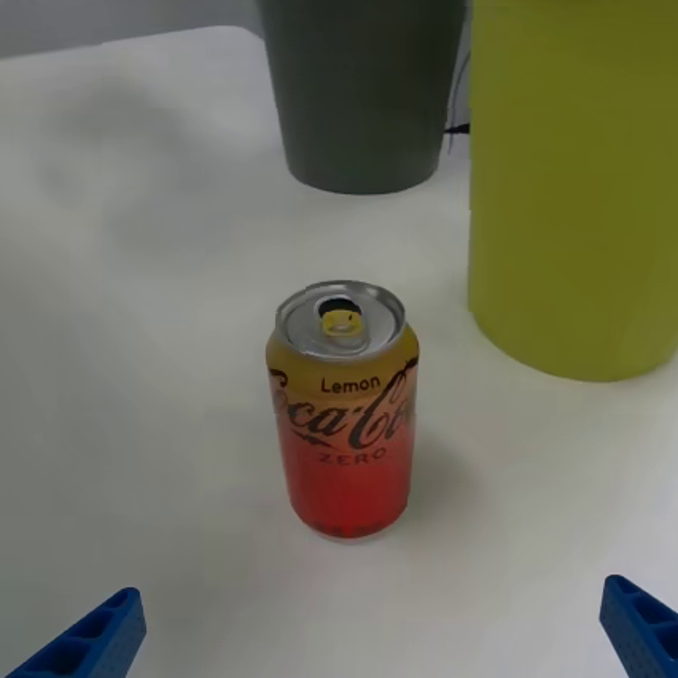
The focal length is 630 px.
Okay, and how long is the can (millimetres)? No need to be exact. -> 129
Grasp planning: width of the can (millimetres)? No need to be exact. -> 62
distance camera the can
(Unit: millimetres) No need to be exact. -> 264
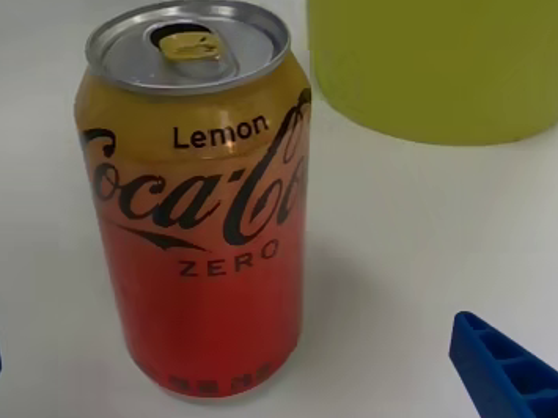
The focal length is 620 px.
distance camera the can
(Unit: millimetres) No need to be exact. -> 160
